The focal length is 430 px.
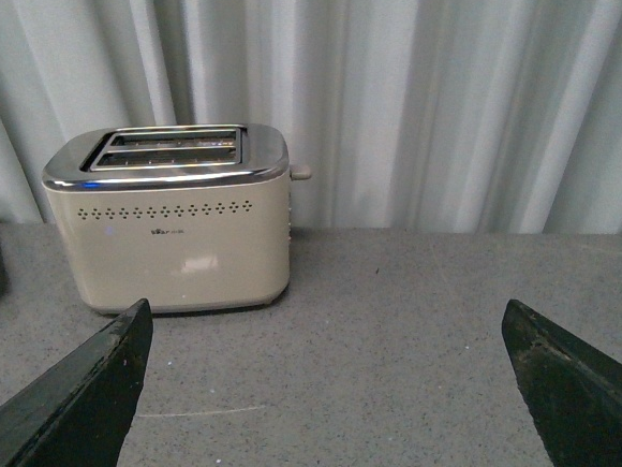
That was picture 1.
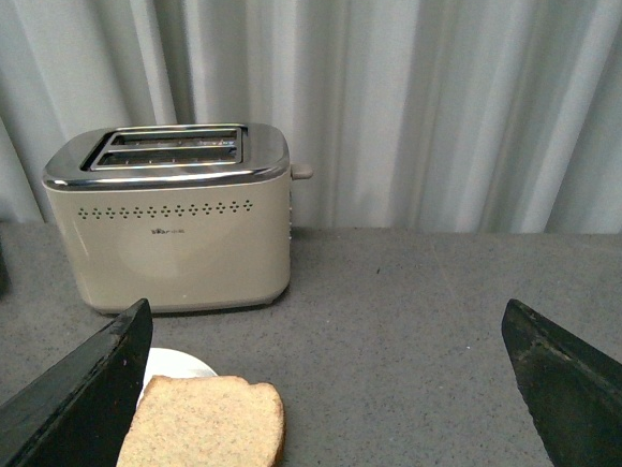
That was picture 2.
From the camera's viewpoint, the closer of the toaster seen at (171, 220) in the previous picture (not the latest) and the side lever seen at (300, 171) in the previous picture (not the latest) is the toaster.
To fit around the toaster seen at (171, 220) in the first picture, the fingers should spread 24.0 cm.
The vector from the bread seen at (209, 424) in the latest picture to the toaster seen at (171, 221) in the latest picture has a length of 19.0 cm.
